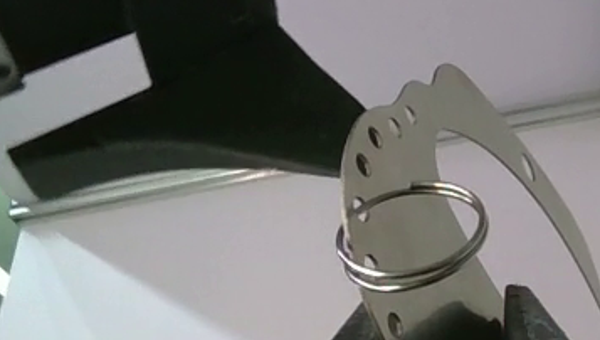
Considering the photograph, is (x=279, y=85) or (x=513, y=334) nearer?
(x=513, y=334)

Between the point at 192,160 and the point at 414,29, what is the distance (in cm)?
75.2

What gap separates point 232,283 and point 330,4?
400mm

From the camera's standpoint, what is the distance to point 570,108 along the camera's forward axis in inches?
40.83

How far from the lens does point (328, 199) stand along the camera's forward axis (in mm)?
1084

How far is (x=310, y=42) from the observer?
0.97 meters

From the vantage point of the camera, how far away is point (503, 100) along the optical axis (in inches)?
41.01

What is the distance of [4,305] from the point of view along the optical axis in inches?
44.28

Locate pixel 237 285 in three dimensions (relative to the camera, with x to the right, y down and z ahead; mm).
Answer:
(-80, 159, 1029)

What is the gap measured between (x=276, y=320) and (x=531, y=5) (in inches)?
21.01

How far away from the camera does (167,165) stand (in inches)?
9.95

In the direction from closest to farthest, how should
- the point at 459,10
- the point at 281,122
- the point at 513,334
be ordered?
1. the point at 513,334
2. the point at 281,122
3. the point at 459,10

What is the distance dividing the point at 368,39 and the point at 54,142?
0.76m

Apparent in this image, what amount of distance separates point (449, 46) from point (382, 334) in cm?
89.6

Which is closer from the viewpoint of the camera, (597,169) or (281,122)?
(281,122)

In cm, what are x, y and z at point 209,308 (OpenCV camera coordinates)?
(-11.7, 18.8, 101.7)

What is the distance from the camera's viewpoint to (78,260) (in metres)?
1.14

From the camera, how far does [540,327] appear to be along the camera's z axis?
0.362 ft

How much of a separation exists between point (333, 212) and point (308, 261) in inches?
3.42

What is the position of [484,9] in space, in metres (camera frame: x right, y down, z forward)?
(0.241, -0.210, 0.926)

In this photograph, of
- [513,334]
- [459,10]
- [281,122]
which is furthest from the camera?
[459,10]

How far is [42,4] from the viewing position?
0.24 m
